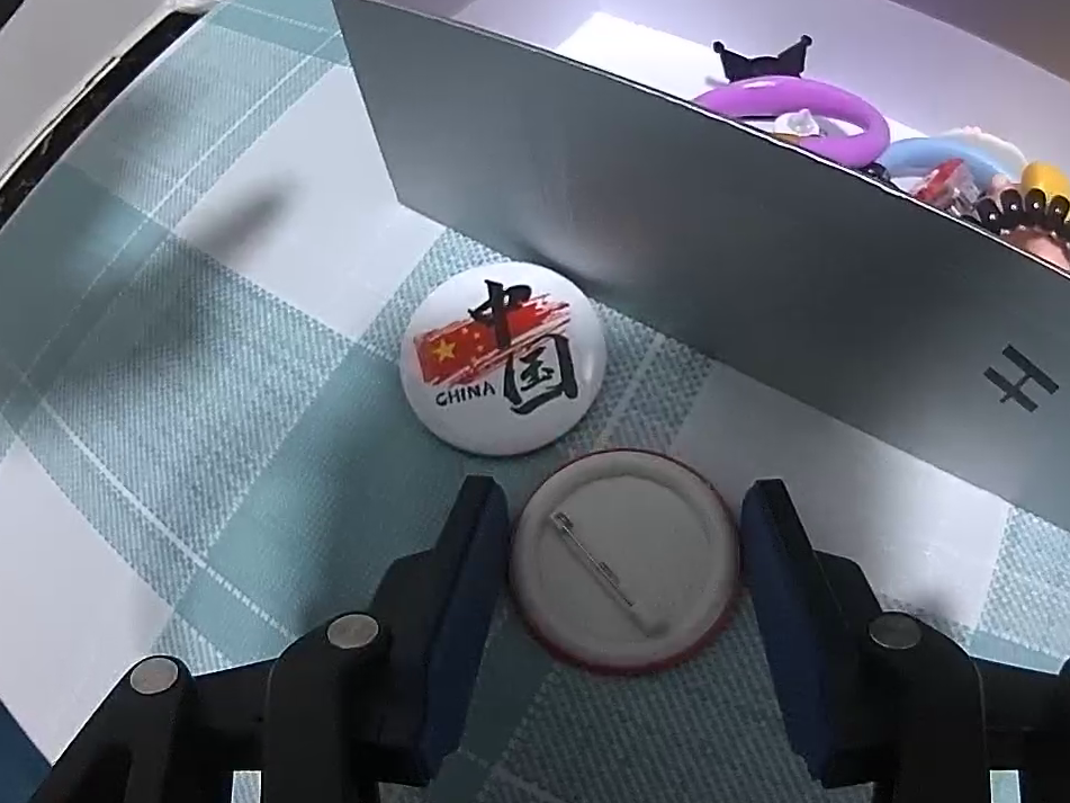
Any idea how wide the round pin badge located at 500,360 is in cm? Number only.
4.2
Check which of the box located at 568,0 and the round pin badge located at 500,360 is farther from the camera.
box
